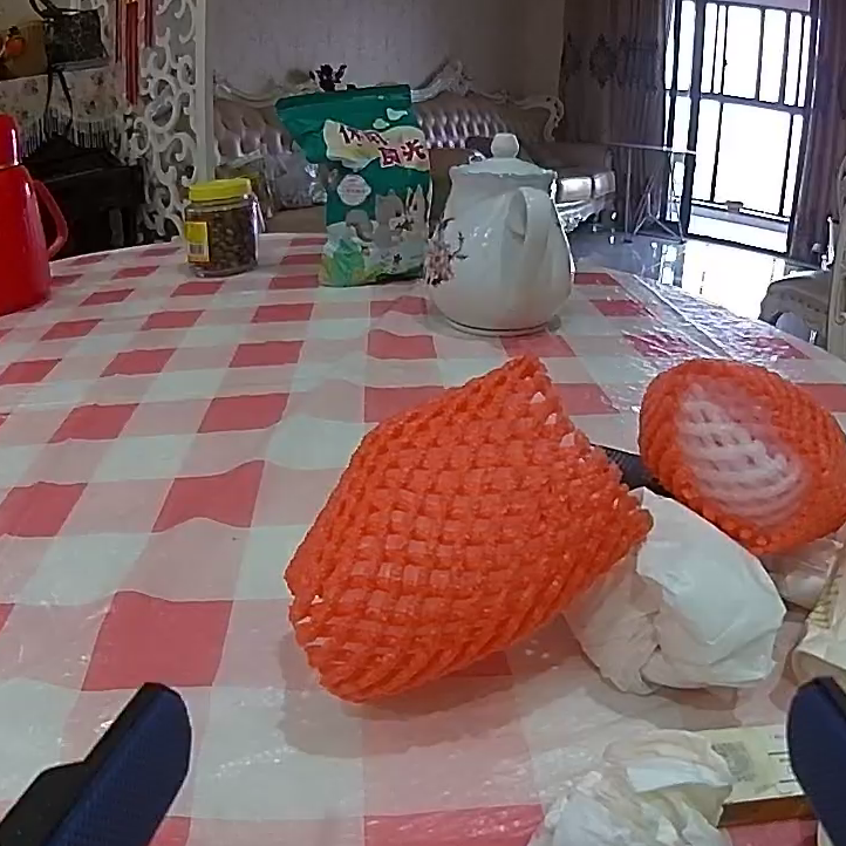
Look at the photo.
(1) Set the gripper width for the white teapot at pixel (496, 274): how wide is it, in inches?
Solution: 4.4 in.
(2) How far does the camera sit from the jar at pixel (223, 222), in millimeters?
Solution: 749 mm.
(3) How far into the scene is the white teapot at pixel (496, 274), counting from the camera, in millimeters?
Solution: 559 mm.
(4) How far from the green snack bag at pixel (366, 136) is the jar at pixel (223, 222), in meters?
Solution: 0.194 m.
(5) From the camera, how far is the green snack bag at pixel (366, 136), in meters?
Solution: 0.699 m.
